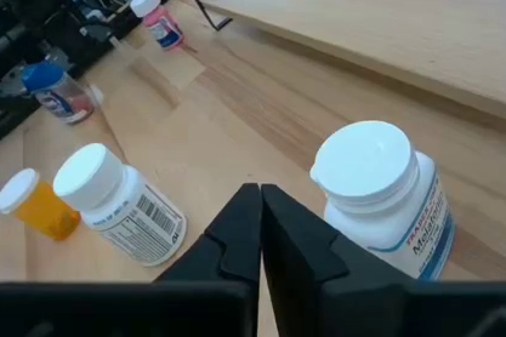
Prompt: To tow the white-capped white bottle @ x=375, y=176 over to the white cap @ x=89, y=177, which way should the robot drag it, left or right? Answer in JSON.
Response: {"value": "left"}

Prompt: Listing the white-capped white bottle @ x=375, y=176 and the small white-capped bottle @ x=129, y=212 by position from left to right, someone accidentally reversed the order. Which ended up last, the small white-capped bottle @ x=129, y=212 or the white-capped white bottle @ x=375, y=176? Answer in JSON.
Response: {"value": "the small white-capped bottle"}

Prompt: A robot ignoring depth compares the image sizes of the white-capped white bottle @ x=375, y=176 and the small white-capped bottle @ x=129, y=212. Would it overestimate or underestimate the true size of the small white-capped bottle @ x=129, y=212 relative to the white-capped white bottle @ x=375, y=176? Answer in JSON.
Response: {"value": "underestimate"}

